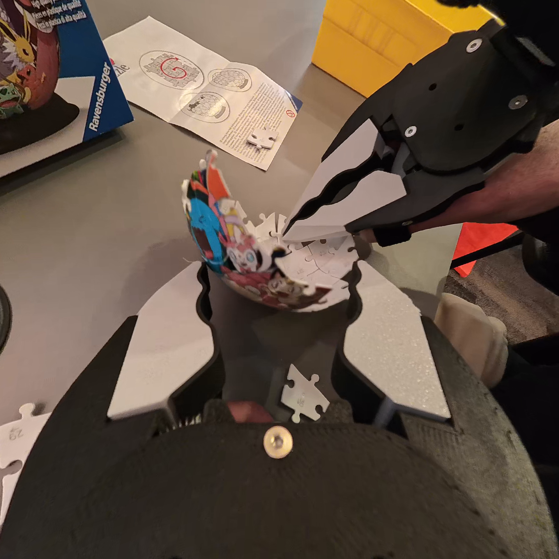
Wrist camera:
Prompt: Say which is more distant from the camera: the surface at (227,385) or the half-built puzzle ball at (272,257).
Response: the surface at (227,385)

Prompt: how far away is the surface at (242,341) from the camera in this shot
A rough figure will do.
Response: 17 centimeters

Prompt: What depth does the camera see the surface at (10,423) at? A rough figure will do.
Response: 12 centimeters

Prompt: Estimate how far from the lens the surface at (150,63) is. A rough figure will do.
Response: 25 centimeters

